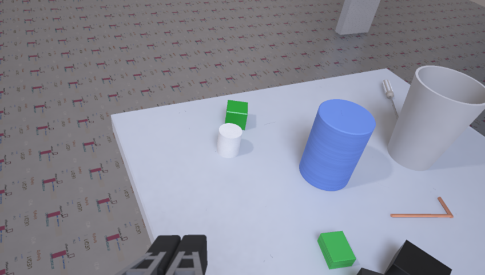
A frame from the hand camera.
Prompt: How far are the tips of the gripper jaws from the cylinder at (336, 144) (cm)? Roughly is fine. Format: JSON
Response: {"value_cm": 24}

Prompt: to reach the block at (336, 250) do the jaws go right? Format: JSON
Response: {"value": true}

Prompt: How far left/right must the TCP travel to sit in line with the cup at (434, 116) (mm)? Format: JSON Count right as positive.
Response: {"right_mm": 239}

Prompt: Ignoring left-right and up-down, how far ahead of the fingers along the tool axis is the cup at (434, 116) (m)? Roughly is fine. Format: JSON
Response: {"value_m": 0.24}

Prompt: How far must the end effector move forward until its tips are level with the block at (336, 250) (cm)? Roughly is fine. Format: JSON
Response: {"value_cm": 17}

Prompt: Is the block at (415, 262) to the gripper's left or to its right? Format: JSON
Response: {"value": "right"}

